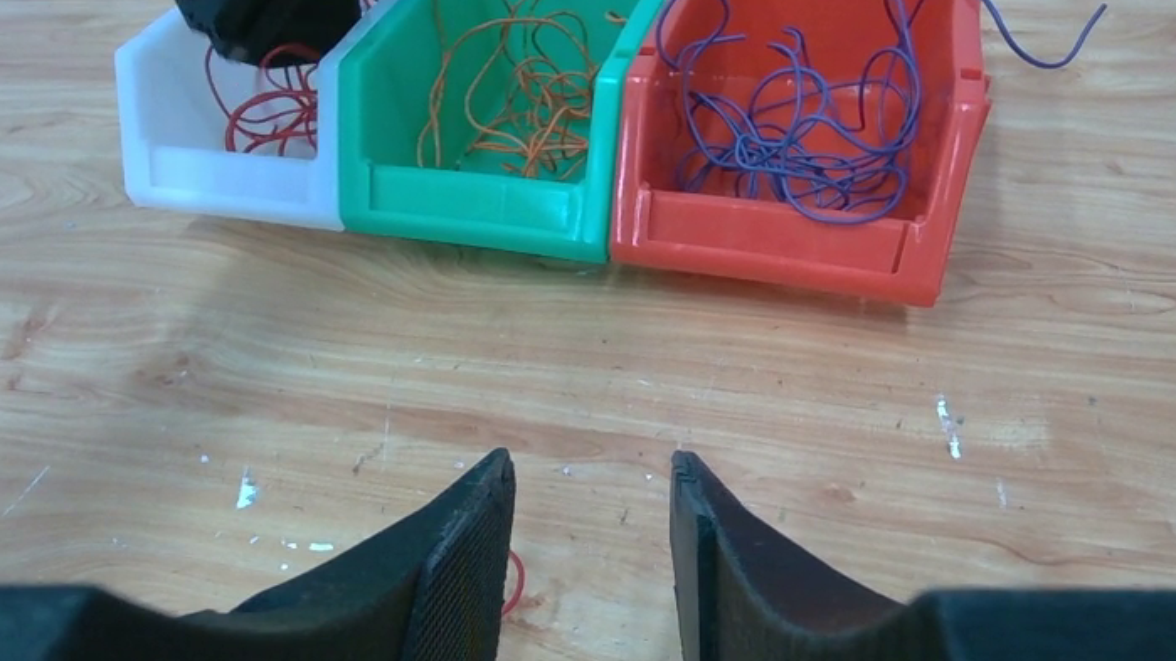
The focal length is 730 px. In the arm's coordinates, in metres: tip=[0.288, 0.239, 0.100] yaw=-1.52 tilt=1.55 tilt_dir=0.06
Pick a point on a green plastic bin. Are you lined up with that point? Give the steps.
Green plastic bin: pixel (478, 206)
Where the gripper would land if lowered straight down: (642, 631)
Offset right in the picture ≈ -0.059 m
Offset up in the picture ≈ 0.157 m
Picture right, in the arm's axes = (cos(yaw), sin(yaw)) = (cos(-1.52), sin(-1.52)) = (0.051, -0.999)
Picture up, in the arm's axes = (-sin(yaw), cos(yaw)) = (0.999, 0.051)
Move = offset right · picture right + offset up · picture up = -0.059 · (0.051, -0.999) + 0.157 · (0.999, 0.051) = (0.154, 0.067) m
Goal = tip + move = (0.288, 0.239) + (0.154, 0.067) = (0.442, 0.306) m
Length of the move = √(0.154² + 0.067²) = 0.168 m
Lined up (within 0.02 m)? 0.168 ≥ 0.02, so no
